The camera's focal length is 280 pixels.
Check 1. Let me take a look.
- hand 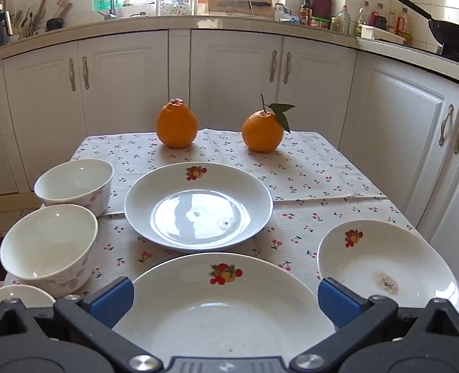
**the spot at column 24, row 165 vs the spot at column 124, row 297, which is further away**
the spot at column 24, row 165

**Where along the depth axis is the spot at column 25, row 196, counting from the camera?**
about 116.7 cm

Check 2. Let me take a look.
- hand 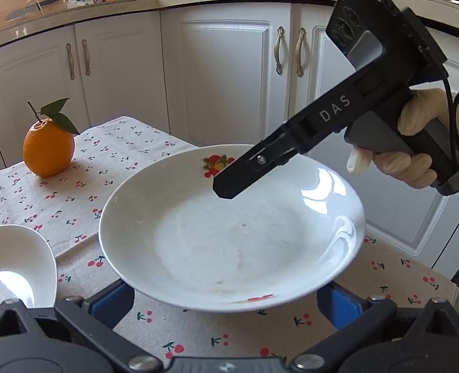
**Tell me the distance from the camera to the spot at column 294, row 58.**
about 71.2 cm

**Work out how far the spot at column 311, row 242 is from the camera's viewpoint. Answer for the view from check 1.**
about 33.3 cm

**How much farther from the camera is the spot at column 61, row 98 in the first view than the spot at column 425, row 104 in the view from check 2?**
83.0 cm

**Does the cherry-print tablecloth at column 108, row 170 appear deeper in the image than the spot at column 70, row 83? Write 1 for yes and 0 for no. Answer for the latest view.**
0

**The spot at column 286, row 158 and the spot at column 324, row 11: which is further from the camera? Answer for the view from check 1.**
the spot at column 324, row 11

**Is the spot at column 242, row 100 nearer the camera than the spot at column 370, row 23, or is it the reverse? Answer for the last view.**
the spot at column 370, row 23

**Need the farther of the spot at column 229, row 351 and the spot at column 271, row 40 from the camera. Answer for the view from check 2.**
the spot at column 271, row 40

